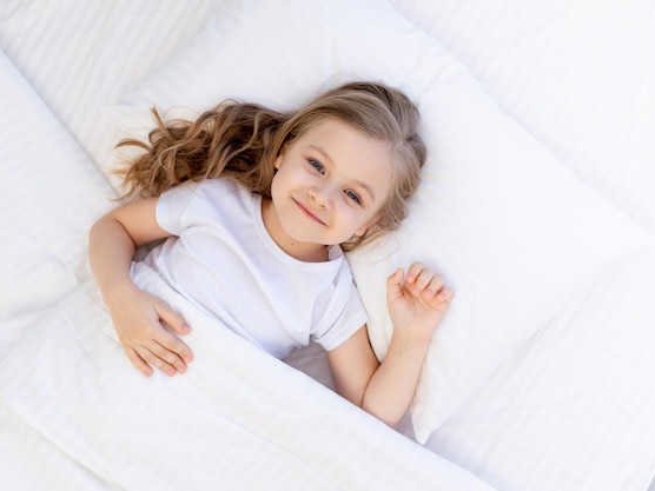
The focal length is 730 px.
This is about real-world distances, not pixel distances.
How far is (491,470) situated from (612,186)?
0.56 metres

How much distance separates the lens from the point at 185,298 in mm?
1225

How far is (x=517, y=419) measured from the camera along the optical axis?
1.29 meters

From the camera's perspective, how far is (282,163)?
1235mm

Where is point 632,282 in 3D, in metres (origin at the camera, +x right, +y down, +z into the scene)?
(0.55, 0.07, 1.32)

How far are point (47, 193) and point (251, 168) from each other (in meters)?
0.37

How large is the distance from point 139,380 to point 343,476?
363 millimetres

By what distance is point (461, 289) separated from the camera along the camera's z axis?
124 cm

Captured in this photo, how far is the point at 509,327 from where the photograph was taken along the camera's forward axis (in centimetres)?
124

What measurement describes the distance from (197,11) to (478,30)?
54 centimetres

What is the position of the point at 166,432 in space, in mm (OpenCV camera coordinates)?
(-258, 300, 1177)

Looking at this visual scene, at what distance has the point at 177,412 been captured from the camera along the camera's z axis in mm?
1179

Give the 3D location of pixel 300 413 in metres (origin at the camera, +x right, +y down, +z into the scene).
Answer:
(-0.04, 0.27, 1.18)

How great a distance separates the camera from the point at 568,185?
1.24 meters

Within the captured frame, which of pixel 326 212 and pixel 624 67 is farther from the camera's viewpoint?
pixel 624 67

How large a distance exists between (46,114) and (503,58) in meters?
0.87

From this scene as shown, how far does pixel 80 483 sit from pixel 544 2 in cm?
119

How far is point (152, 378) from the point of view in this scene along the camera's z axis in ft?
3.87

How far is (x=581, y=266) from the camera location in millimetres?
1224
